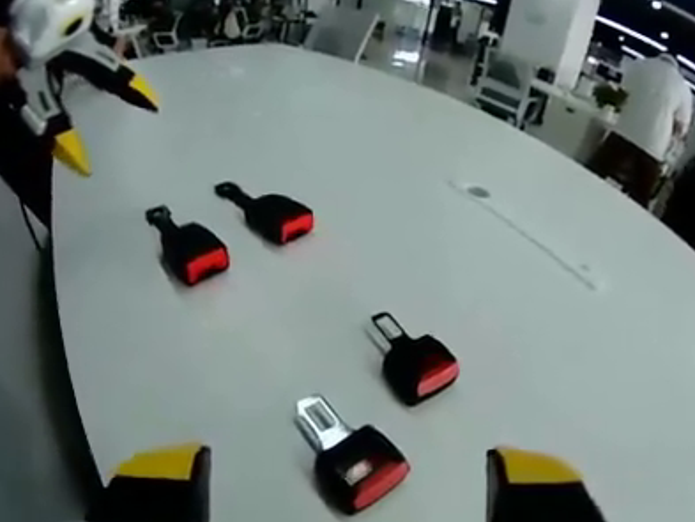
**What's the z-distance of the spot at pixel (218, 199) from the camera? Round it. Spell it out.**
Eighteen inches.

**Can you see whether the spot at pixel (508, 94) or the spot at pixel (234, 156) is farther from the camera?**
The spot at pixel (508, 94).

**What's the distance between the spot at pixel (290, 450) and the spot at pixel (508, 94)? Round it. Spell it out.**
One hundred thirty inches.

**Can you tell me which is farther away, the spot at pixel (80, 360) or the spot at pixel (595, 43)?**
The spot at pixel (595, 43).

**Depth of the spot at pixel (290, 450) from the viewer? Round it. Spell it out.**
Nine inches.

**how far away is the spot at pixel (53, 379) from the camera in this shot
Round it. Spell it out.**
Nine inches.

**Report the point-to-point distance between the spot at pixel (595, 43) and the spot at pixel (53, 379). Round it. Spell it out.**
Two hundred forty-eight inches.

